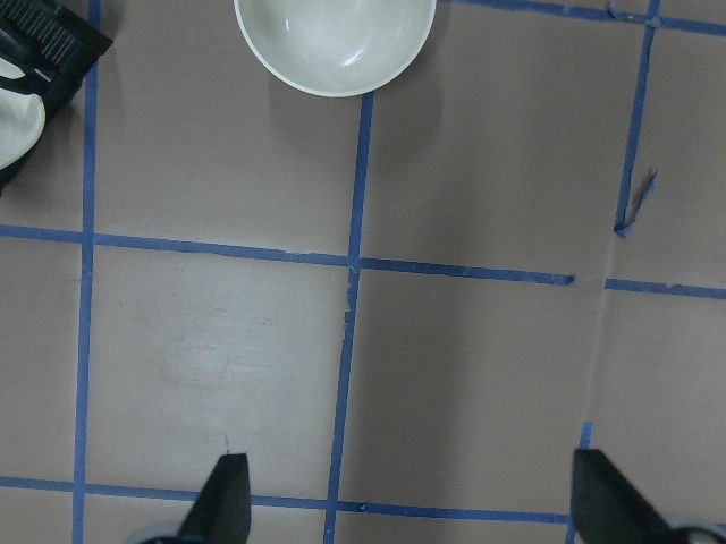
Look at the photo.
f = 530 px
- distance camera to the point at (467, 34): 462 mm
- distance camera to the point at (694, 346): 507 mm
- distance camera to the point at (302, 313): 488 mm
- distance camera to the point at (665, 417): 515 mm
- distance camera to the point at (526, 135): 475 mm
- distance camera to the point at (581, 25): 465 mm
